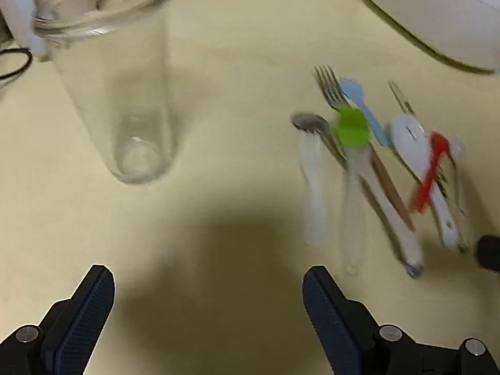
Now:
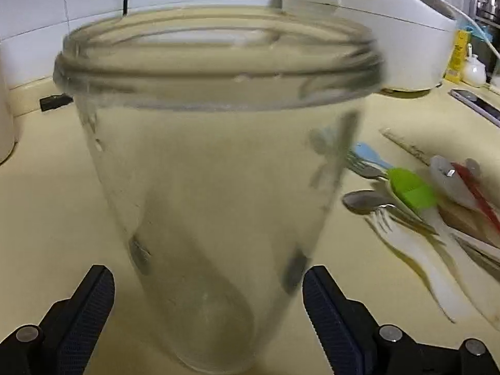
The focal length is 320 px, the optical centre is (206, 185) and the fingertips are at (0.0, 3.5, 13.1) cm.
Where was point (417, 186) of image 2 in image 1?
[356, 126]
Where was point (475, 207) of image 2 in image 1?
[421, 177]
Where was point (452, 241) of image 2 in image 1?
[360, 185]
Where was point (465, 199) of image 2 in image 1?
[416, 165]
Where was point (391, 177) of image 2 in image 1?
[343, 112]
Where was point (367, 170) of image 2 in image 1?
[336, 102]
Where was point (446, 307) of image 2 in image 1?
[305, 229]
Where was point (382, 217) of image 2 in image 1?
[313, 138]
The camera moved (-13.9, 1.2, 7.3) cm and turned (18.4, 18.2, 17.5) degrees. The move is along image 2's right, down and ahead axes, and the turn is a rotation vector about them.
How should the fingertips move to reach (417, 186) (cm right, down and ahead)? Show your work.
Same point in image 1: (356, 126)
Lens distortion: too large to triangulate
Depth: about 22.8 cm
Right of the camera: about 17.8 cm
Down from the camera: about 0.1 cm
Offset = (right, down, depth) - fingertips = (17.8, 0.1, 22.8) - (0.0, 3.5, 13.1) = (17.8, -3.4, 9.7) cm
Between the fingers? no
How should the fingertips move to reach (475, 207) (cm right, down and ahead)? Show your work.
Same point in image 1: (421, 177)
Lens distortion: too large to triangulate
Depth: about 22.0 cm
Right of the camera: about 25.2 cm
Down from the camera: about 2.1 cm
Offset = (right, down, depth) - fingertips = (25.2, 2.1, 22.0) - (0.0, 3.5, 13.1) = (25.2, -1.4, 8.9) cm
Between the fingers? no
